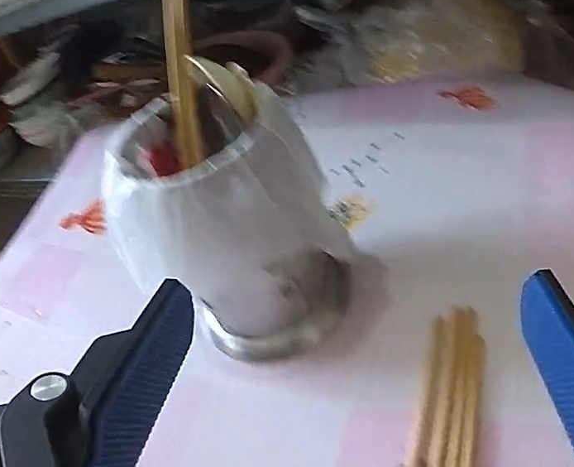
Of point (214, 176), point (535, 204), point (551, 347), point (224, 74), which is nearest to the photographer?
point (551, 347)

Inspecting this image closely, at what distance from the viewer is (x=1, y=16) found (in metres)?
0.55

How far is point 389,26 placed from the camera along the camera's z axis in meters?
0.56

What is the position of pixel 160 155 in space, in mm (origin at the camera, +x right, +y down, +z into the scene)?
(-85, -50, 330)

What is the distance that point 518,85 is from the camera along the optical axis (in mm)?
490

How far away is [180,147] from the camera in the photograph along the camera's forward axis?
1.079 ft

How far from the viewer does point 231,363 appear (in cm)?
36.9

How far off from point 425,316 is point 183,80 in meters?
0.23

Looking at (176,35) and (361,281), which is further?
(361,281)

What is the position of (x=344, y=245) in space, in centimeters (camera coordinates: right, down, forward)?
(3.9, 0.8, 35.0)

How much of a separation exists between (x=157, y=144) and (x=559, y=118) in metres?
0.37

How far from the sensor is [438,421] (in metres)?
0.29

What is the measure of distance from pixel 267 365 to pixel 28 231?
0.38m

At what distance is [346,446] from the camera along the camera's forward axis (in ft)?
0.98

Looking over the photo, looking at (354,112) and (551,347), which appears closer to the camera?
(551,347)

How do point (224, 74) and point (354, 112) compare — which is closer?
point (224, 74)

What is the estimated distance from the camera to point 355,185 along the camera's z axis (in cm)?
46.1

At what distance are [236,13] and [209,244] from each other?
2.367 ft

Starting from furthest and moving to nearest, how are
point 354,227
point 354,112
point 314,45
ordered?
point 314,45 → point 354,112 → point 354,227

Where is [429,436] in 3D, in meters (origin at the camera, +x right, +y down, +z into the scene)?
(0.082, 0.126, 0.284)

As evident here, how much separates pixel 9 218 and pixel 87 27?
1.741 ft

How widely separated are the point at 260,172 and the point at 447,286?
17.2 centimetres

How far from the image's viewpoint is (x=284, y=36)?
0.78 meters
